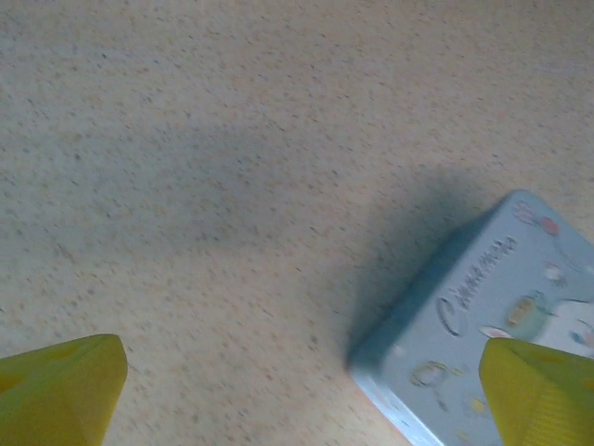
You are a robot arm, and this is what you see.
**Question:** Can you tell how far the spot at (483, 225) is from the camera? Roughly is fine. Say it as you would aloud.
**Answer:** twenty-four centimetres

**Question:** What depth would a depth sensor at the camera report for the spot at (298, 388)? Roughly is fine. Say it as you would aloud.
**Answer:** twenty-five centimetres

**Question:** Which is the more distant of the spot at (45, 287) and the spot at (35, 424)?
**Answer:** the spot at (45, 287)

**Question:** Checking: how far is the spot at (148, 309) from my camera right now? Roughly is fine. Say it as you would aloud.
**Answer:** twenty-six centimetres

**Question:** From where this photo was taken, how far away is the spot at (452, 62)? Roughly is fine. Say it as you would aloud.
**Answer:** forty centimetres

**Question:** What's the straight distance from the spot at (45, 287) over to the spot at (174, 343)? Roughly is fine. Say it as you would aloud.
**Answer:** ten centimetres

**Question:** Give me the depth of the spot at (174, 343). Roughly is fine. Say it as you would aloud.
**Answer:** twenty-five centimetres

**Question:** What is the true 3D distance from the spot at (452, 62) to the spot at (148, 309)? Roughly is fine. Say it as you would aloud.
**Answer:** thirty-nine centimetres

